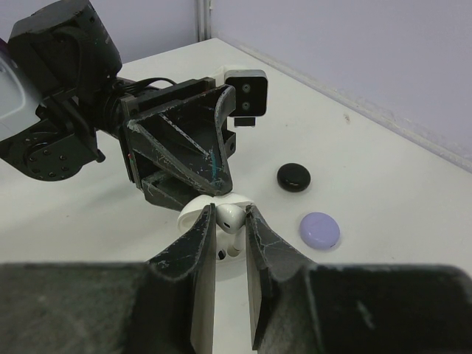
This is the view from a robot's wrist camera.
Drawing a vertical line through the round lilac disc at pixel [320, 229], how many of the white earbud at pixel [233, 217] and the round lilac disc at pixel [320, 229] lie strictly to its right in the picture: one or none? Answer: None
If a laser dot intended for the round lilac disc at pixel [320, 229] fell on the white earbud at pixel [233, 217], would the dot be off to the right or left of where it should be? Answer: Left
